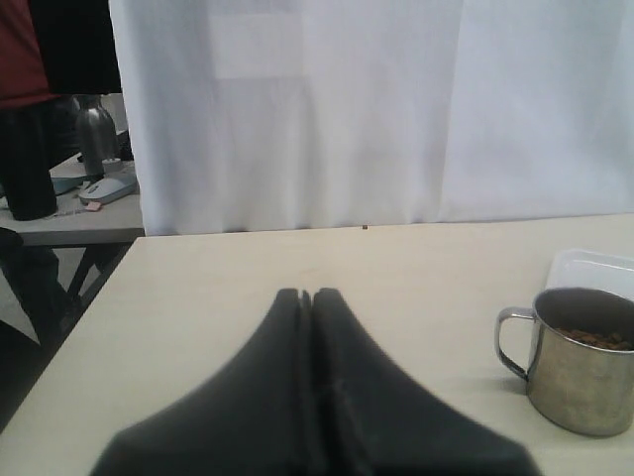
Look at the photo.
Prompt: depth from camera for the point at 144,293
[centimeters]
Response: 54.5cm

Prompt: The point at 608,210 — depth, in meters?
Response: 0.690m

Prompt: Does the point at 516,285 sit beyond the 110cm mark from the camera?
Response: Nope

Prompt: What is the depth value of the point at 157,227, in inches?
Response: 26.6in

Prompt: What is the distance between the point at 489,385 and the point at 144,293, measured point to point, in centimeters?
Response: 36.6cm

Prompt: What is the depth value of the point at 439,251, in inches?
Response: 24.1in

